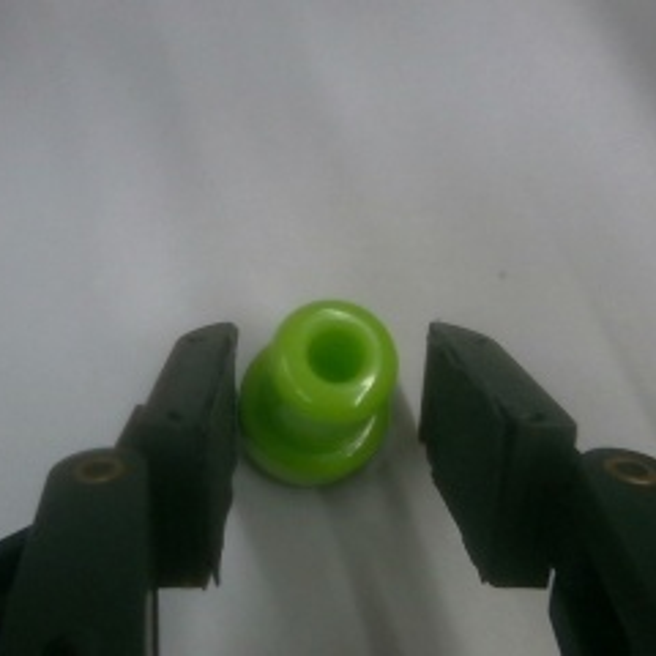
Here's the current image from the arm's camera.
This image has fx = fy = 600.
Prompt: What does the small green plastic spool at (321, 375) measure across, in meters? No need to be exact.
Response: about 0.02 m

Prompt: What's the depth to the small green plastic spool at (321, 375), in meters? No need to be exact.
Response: about 0.08 m

